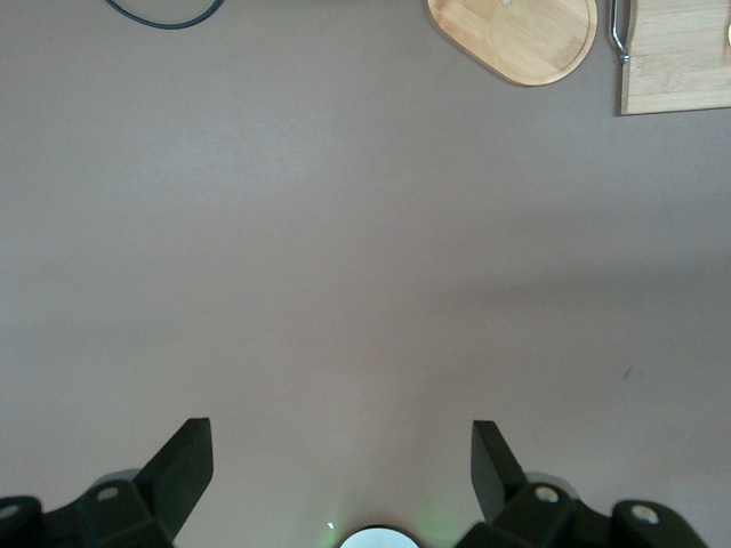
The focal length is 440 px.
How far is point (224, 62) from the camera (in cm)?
57.4
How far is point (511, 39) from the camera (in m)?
0.543
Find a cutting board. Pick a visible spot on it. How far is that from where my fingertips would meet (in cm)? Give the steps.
Where the fingertips would meet: at (341, 446), depth ≈ 16.4 cm
Cutting board: at (531, 40), depth ≈ 54.2 cm
Forward = object depth - fingertip depth = 54.2 - 16.4 = 37.8 cm
Right of the fingertips ≈ 21.1 cm
Down from the fingertips ≈ -35.7 cm
Total distance = √(forward² + right² + down²) = √(37.8² + 21.1² + (-35.7)²) = 56.1 cm
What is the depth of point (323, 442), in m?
0.689
